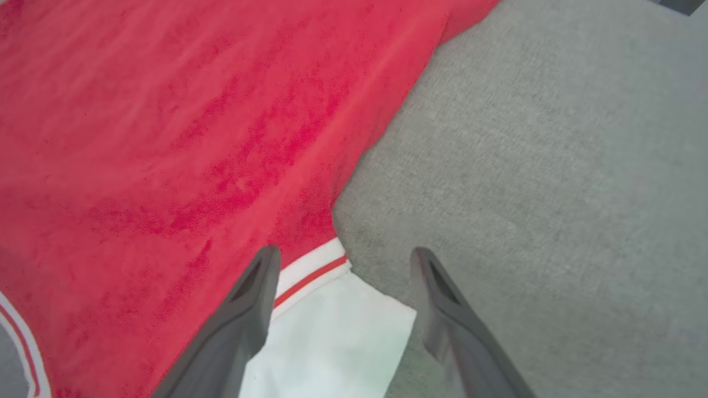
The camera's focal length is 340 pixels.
From the lens, the surface at (x=114, y=78) is about 221 mm away.
Relative to the camera, the surface at (x=632, y=291) sits at a depth of 184 mm.
A straight line from the surface at (x=632, y=291) to the surface at (x=333, y=224) would be 165 mm long.
The distance between the lens and the surface at (x=333, y=224) is 194 mm.
From where the picture was taken, the surface at (x=282, y=104) is about 213 mm away.
Taking depth into account, the surface at (x=114, y=78) and the surface at (x=282, y=104) are 121 mm apart.
The camera's distance to the surface at (x=92, y=156) comes out to 209 mm.
The photo places the surface at (x=248, y=184) at a depth of 200 mm.
